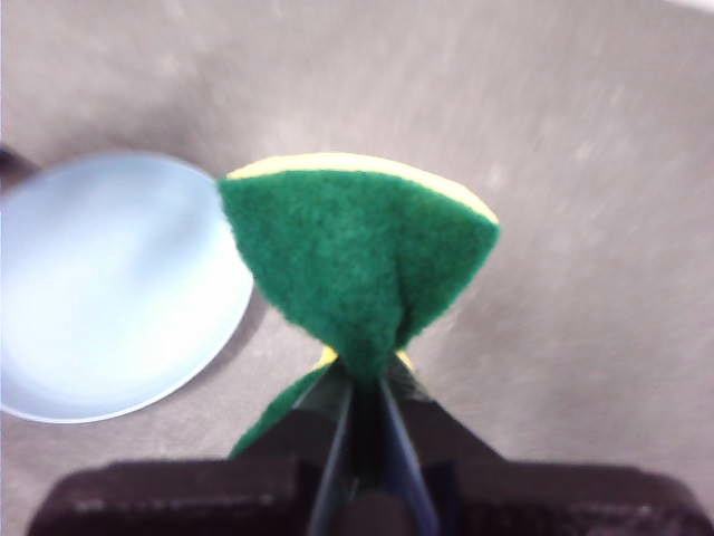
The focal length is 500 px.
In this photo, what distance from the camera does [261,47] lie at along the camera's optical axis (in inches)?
19.50

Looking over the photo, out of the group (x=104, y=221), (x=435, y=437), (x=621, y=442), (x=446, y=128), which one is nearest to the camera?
(x=435, y=437)

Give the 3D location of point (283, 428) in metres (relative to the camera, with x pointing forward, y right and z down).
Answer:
(0.089, -0.015, 0.029)

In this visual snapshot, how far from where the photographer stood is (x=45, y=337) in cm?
34.4

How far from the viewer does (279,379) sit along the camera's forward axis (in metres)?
0.343

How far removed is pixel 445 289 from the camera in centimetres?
11.8

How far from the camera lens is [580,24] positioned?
1.761ft

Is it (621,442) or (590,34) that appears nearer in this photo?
(621,442)

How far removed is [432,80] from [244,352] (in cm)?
31.1

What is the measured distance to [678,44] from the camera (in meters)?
0.528

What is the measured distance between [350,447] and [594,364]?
0.301 meters

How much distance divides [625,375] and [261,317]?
0.261 metres

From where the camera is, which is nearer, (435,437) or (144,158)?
(435,437)

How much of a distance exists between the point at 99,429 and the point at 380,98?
0.351 metres

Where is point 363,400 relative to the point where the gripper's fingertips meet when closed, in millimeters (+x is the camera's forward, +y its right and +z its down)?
(-17, -1, 5)

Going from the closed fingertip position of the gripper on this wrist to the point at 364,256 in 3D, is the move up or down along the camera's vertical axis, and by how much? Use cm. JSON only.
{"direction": "up", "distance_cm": 2.8}

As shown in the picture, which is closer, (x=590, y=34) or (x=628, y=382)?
(x=628, y=382)

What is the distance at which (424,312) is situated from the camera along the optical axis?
0.389 feet

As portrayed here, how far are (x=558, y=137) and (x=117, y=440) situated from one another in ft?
1.390

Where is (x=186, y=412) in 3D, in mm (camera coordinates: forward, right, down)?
(330, -117, 96)

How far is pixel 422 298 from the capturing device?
0.383 ft

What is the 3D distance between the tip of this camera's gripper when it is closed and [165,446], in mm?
241

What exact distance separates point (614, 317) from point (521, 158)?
0.157 m

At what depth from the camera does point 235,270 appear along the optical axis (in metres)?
0.367

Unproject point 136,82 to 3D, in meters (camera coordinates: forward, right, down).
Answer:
(0.465, -0.211, -0.170)

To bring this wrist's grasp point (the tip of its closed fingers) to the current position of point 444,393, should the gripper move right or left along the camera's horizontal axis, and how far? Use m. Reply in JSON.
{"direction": "right", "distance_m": 0.054}

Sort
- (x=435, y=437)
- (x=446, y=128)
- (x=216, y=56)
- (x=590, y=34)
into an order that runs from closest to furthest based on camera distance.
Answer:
(x=435, y=437), (x=446, y=128), (x=216, y=56), (x=590, y=34)
